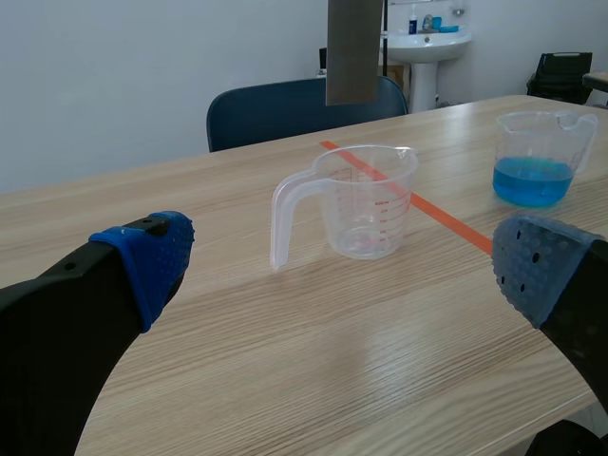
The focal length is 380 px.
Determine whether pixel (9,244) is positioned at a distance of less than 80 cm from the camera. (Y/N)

Y

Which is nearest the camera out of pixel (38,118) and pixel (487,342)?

pixel (487,342)

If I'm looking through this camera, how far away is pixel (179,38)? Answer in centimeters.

138 cm

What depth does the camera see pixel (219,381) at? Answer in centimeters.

25 cm

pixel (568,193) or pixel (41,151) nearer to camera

pixel (568,193)

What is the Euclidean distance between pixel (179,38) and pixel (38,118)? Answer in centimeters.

56 cm

